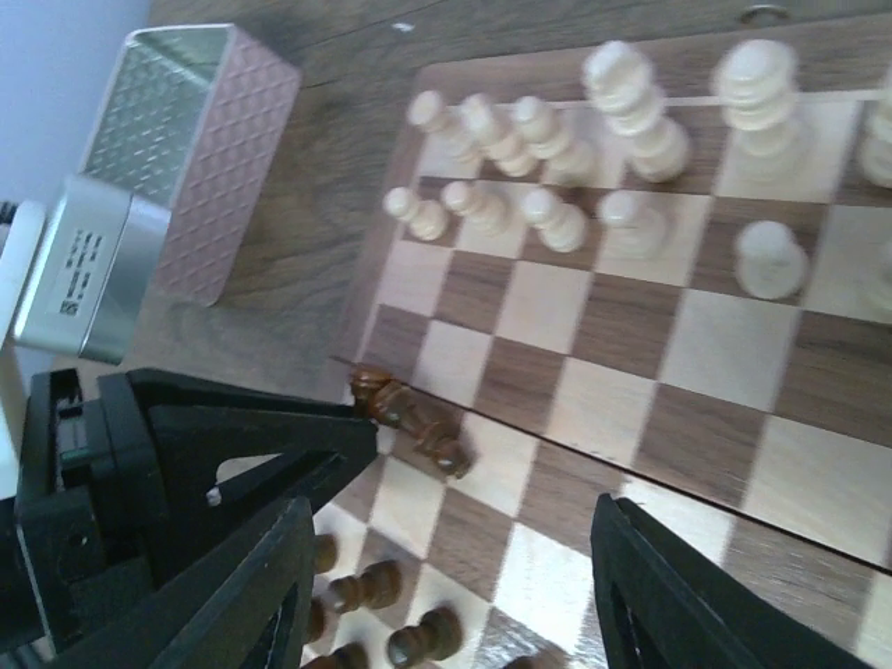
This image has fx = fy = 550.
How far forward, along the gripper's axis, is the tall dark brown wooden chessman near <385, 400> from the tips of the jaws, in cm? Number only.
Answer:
10.0
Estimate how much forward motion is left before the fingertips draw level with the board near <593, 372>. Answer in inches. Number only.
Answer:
3.3
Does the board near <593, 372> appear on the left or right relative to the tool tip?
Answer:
right
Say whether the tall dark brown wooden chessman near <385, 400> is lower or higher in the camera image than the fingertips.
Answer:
higher
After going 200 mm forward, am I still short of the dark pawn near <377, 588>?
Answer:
no
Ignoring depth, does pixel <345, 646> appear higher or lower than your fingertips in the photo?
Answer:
lower
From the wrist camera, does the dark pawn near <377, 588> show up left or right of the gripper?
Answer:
left
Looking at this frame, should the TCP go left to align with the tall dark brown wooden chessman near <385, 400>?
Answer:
yes
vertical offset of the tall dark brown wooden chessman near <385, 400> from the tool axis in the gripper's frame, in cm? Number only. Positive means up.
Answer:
-3.6
